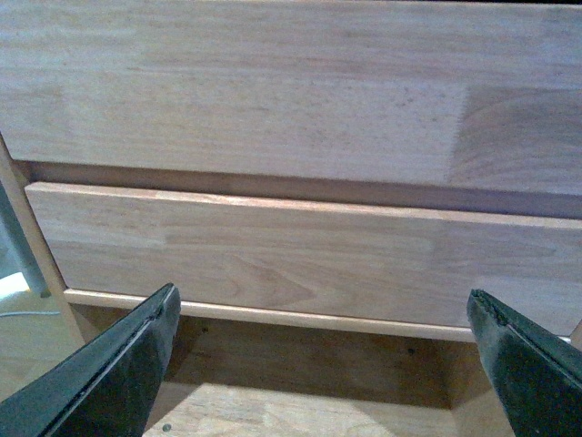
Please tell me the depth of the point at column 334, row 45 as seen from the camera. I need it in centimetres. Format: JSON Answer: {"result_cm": 22.5}
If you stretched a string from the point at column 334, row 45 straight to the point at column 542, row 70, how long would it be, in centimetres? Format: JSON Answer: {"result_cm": 12.8}
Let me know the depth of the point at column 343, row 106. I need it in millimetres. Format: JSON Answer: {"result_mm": 246}
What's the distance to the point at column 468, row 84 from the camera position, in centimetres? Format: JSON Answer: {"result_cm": 22.9}
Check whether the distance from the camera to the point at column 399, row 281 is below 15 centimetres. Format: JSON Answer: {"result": false}
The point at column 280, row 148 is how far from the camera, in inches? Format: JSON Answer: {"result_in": 10.5}
